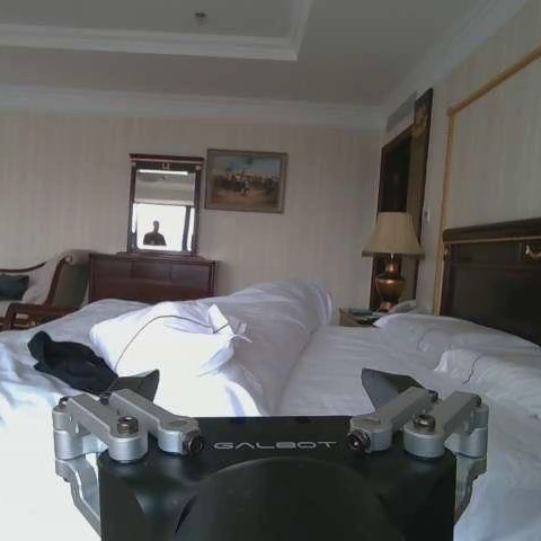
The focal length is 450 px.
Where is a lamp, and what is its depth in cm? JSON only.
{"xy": [395, 239], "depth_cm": 308.1}
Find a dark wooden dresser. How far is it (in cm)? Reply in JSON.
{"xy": [129, 276], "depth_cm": 406.1}
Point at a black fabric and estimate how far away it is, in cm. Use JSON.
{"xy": [3, 286], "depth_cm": 400.0}
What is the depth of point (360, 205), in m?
4.470
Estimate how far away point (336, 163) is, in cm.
445.6
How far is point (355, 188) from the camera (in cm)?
446.3
